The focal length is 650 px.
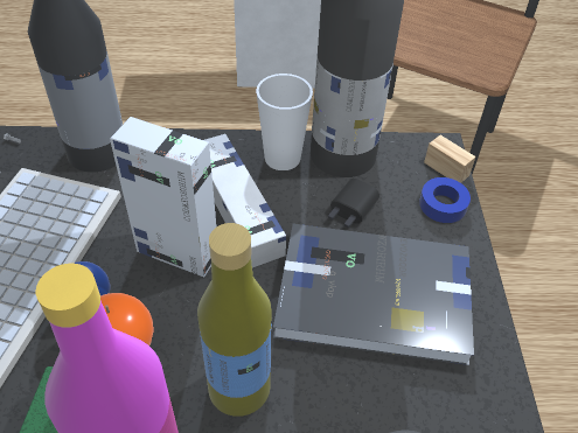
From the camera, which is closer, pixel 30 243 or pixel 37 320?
pixel 37 320

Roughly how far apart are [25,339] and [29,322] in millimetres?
17

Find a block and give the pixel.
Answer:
(448, 159)

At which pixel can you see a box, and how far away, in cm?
(167, 193), 63.2 cm

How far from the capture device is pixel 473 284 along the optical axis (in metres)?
0.723

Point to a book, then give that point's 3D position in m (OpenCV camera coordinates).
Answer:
[376, 294], at (0.093, 0.083, 0.685)

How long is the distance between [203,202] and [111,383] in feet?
0.895

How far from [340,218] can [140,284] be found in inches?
9.60

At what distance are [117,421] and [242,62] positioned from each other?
1973 mm

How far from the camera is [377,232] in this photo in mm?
767

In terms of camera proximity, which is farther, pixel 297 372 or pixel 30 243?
pixel 30 243

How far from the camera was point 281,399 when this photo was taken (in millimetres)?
630

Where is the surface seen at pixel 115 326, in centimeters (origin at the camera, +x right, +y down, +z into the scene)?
(-16.0, 10.1, 60.4)

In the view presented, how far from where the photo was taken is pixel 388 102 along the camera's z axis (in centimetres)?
232.1

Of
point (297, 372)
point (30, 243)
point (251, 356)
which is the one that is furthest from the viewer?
point (30, 243)

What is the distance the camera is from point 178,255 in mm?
707

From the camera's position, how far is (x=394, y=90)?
2366 millimetres

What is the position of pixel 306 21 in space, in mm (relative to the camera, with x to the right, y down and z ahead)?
(59, -653, 2140)

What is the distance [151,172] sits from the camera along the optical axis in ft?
2.027

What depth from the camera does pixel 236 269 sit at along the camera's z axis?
465 mm

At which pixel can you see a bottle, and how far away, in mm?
(105, 384), 396 mm
